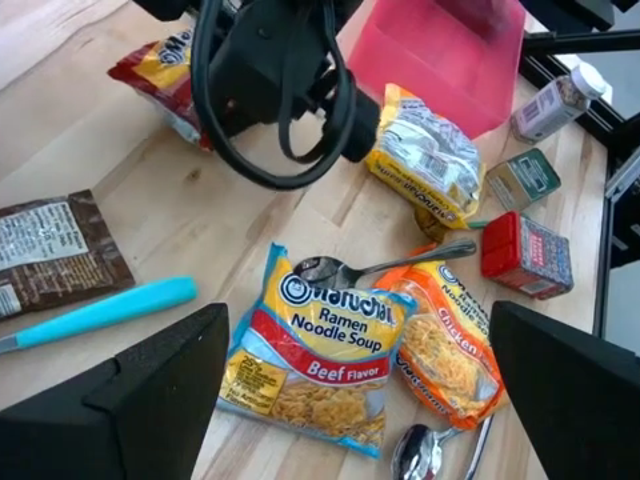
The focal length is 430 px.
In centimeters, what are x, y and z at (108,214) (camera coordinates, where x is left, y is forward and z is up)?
(15.2, 31.0, 1.9)

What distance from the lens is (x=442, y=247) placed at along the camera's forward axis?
1.367ft

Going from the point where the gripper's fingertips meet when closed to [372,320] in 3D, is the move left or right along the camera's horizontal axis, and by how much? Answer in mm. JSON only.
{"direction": "right", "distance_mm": 25}

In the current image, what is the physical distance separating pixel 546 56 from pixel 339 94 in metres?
0.53

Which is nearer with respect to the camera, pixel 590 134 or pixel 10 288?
pixel 10 288

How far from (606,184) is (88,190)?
0.68 m

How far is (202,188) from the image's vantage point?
0.35 meters

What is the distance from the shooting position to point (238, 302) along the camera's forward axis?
1.070 feet

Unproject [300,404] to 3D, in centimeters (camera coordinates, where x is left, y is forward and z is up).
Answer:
(1.3, 28.3, -10.8)

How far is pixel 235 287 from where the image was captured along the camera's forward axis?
0.33 meters

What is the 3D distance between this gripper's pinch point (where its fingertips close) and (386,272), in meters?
0.28

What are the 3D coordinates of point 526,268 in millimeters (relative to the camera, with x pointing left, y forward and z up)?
(-200, 416, -28)

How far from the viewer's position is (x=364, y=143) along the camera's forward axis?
0.996ft

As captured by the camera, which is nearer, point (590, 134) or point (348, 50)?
point (348, 50)

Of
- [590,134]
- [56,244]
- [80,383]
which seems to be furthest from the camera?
[590,134]

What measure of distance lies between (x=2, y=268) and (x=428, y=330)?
0.30 m

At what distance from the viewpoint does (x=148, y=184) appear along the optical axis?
0.33 m

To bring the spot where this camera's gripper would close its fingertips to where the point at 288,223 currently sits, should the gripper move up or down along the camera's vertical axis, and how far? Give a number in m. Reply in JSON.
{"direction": "up", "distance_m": 0.034}

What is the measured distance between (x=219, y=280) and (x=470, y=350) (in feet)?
0.69

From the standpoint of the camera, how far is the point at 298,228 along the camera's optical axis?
0.37 metres

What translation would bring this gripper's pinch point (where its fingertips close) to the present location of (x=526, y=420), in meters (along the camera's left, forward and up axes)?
(-0.033, -0.018, -0.019)

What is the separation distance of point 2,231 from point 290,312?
0.607 feet

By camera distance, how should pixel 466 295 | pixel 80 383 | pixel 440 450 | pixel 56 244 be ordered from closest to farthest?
pixel 80 383, pixel 56 244, pixel 440 450, pixel 466 295

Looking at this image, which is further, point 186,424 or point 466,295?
point 466,295

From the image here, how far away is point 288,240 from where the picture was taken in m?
0.37

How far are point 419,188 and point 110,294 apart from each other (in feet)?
0.93

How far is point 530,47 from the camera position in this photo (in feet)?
2.09
